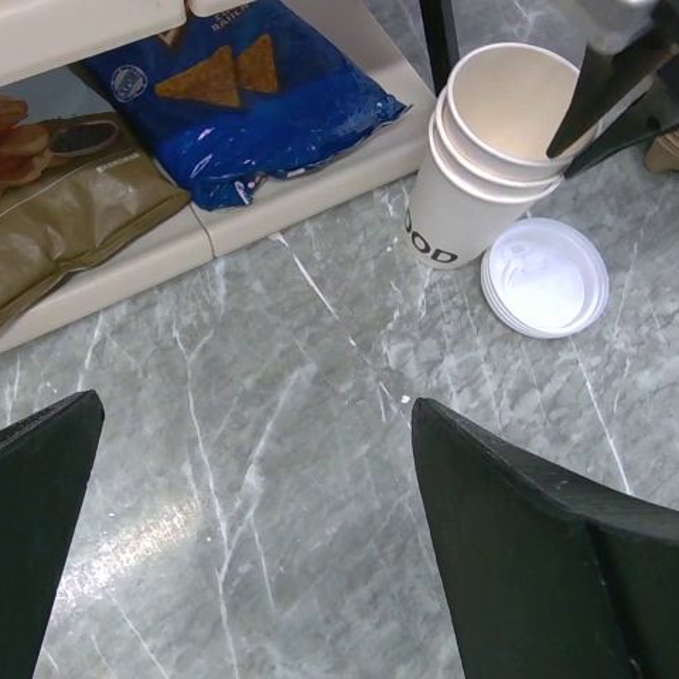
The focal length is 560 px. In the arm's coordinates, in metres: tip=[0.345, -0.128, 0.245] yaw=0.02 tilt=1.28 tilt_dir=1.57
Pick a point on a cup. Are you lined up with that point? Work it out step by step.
Cup: at (508, 88)
Going straight down, the gripper lands at: (247, 508)
Gap right in the image ≈ 0.154 m
Gap up in the image ≈ 0.239 m
Image right, in the arm's axes = (cos(yaw), sin(yaw)) = (cos(0.02), sin(0.02)) = (1.000, 0.020)
Image up, in the arm's axes = (-sin(yaw), cos(yaw)) = (-0.020, 1.000)
Move = gap right * image right + gap up * image up = 0.154 * (1.000, 0.020) + 0.239 * (-0.020, 1.000) = (0.149, 0.242) m
New position = tip + move = (0.345, -0.128) + (0.149, 0.242) = (0.494, 0.114) m
Distance to move = sqrt(0.149^2 + 0.242^2) = 0.284 m
Lined up (within 0.02 m)? 0.284 >= 0.02, so no
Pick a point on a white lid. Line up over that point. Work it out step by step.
White lid: at (546, 286)
Going straight down, the gripper lands at: (247, 508)
Gap right in the image ≈ 0.220 m
Gap up in the image ≈ 0.163 m
Image right, in the arm's axes = (cos(yaw), sin(yaw)) = (cos(0.02), sin(0.02)) = (1.000, 0.020)
Image up, in the arm's axes = (-sin(yaw), cos(yaw)) = (-0.020, 1.000)
Move = gap right * image right + gap up * image up = 0.220 * (1.000, 0.020) + 0.163 * (-0.020, 1.000) = (0.217, 0.167) m
New position = tip + move = (0.345, -0.128) + (0.217, 0.167) = (0.562, 0.039) m
Distance to move = sqrt(0.217^2 + 0.167^2) = 0.274 m
Lined up to begin with (within 0.02 m)? 0.274 >= 0.02, so no
